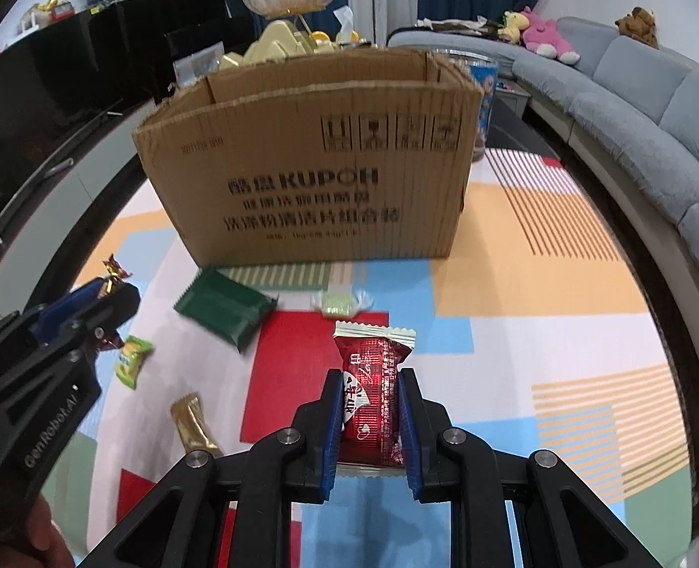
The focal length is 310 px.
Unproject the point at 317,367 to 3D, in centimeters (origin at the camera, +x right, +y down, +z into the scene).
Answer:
(-2.2, 5.8, 20.6)

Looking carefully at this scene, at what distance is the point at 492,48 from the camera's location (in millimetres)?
1297

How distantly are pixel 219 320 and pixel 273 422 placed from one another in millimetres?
91

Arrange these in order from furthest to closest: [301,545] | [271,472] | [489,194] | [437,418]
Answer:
[489,194]
[301,545]
[437,418]
[271,472]

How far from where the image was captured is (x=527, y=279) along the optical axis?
23.8 centimetres

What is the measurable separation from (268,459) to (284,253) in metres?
0.205

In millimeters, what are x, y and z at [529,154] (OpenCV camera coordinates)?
(276, -207, 388)

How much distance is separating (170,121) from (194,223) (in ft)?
0.301

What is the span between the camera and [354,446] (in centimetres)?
9.6

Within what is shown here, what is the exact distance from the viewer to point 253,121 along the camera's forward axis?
158mm

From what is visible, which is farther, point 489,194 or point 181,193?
point 489,194

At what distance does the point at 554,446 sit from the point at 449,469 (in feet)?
0.507

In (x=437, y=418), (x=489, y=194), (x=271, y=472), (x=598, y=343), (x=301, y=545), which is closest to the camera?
(x=271, y=472)

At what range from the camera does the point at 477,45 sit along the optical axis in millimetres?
1298

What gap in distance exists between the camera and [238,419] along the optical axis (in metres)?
0.185

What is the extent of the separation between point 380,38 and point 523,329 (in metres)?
2.558

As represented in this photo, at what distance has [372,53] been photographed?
232 millimetres

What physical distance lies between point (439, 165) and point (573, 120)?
4.080 ft

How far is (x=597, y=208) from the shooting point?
0.903 metres

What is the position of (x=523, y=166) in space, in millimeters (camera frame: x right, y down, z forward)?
(242, -169, 360)

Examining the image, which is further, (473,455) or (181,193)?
(181,193)

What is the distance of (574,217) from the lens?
292mm
